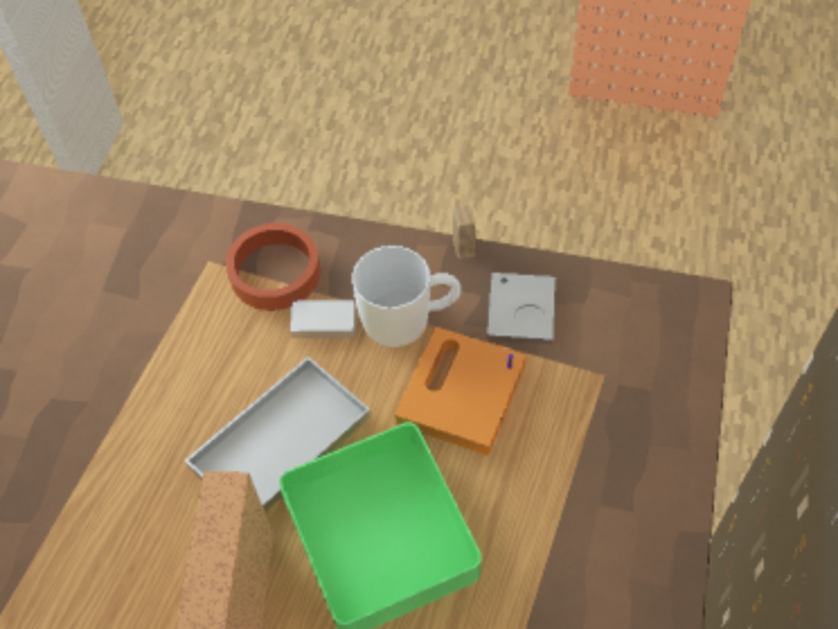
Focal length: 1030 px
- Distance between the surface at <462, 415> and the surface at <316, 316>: 0.18 m
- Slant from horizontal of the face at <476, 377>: 0 degrees
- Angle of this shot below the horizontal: 56 degrees
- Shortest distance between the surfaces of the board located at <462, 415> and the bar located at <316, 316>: 0.08 m
